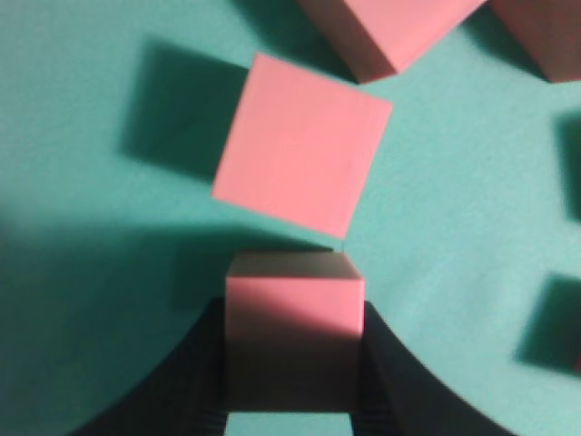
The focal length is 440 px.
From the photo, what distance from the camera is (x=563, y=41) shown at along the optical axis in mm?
108

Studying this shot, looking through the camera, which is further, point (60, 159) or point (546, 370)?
point (546, 370)

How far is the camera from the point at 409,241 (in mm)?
129

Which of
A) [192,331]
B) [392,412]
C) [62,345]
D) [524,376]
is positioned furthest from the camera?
[524,376]

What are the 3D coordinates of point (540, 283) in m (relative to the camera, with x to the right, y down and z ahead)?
(0.076, 0.025, 0.137)

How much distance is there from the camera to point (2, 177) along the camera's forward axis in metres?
0.112

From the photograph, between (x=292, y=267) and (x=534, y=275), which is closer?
(x=292, y=267)

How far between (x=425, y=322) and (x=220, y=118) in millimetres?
84

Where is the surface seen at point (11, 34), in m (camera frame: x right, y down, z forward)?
(-0.067, -0.040, 0.107)

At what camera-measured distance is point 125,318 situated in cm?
12.3

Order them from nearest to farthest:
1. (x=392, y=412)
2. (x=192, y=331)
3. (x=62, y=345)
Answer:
(x=392, y=412) < (x=192, y=331) < (x=62, y=345)

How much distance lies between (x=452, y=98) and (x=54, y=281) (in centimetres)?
11.8

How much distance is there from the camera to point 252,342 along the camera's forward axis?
97 millimetres

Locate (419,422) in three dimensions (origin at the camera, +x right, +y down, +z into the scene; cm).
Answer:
(1.9, 3.3, 6.8)

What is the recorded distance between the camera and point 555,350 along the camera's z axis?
0.142 meters

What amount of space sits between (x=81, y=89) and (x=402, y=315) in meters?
0.107

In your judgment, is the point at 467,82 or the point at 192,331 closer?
the point at 192,331

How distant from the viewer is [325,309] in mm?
98

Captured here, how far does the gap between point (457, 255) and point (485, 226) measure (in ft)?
0.038

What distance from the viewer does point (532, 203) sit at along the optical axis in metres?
0.131

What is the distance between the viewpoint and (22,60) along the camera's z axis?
10.8 cm
